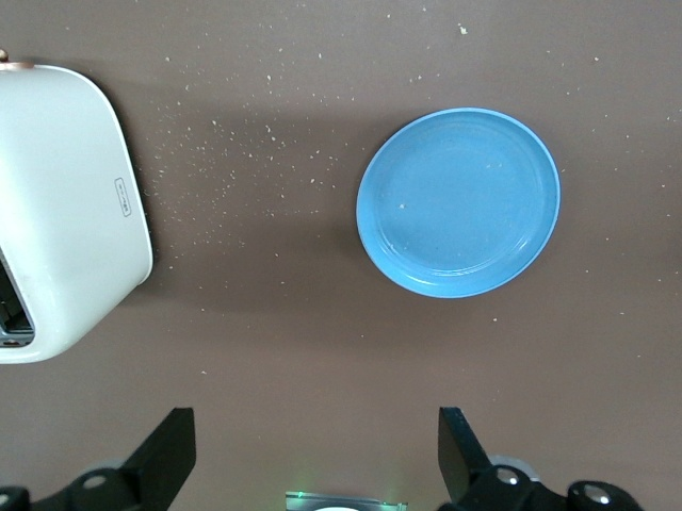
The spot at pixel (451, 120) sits 15.0 inches from the camera.
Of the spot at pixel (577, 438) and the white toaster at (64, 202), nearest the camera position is the white toaster at (64, 202).
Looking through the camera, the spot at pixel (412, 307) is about 19.3 inches away.
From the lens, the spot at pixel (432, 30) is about 14.2 inches away.
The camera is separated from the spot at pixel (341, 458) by 24.1 inches.
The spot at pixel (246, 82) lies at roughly 15.2 inches from the camera.
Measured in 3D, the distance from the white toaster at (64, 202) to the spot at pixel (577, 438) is 26.3 inches.
